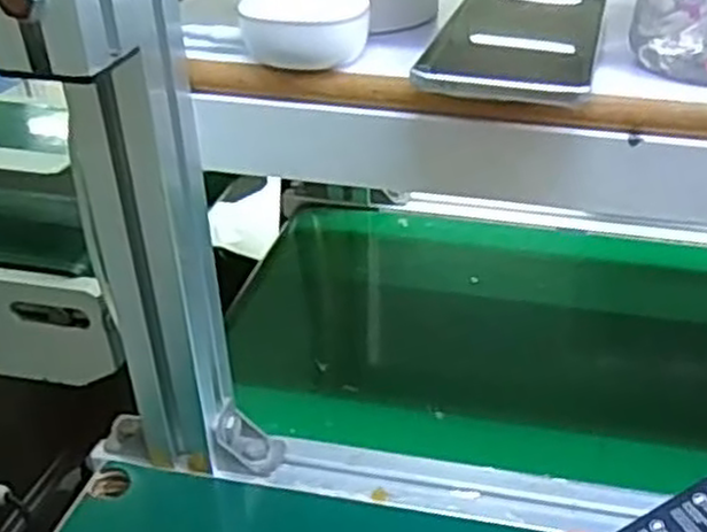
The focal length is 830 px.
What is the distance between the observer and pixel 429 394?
3.013 feet

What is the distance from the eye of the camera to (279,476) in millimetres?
486

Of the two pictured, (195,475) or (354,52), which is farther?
(195,475)

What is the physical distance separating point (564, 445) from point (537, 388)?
0.403 m

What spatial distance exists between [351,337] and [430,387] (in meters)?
0.114

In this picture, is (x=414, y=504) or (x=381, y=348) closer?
(x=414, y=504)

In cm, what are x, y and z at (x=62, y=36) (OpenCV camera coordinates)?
(-10.3, -8.1, 31.6)

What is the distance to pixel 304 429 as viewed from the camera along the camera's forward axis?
1.725 ft

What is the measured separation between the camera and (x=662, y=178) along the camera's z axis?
0.363 metres

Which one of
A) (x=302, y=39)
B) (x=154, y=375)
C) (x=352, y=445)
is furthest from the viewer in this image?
(x=352, y=445)

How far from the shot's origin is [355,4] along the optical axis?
1.283 ft

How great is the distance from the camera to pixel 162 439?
0.480 metres

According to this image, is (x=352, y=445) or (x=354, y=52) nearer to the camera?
(x=354, y=52)

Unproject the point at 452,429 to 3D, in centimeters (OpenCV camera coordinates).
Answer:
(6.5, 10.5, 52.6)

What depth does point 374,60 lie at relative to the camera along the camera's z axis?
39.8 centimetres

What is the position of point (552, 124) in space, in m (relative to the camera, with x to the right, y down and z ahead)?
(0.089, -0.062, 0.371)

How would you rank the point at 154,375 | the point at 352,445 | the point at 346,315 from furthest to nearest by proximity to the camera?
the point at 346,315
the point at 352,445
the point at 154,375

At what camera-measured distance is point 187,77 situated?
403 millimetres

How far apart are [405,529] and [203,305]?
0.164m

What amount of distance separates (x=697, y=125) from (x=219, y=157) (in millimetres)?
225

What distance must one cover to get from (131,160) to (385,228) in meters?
0.421

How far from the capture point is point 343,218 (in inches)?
31.43

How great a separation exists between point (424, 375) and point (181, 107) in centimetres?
56.9
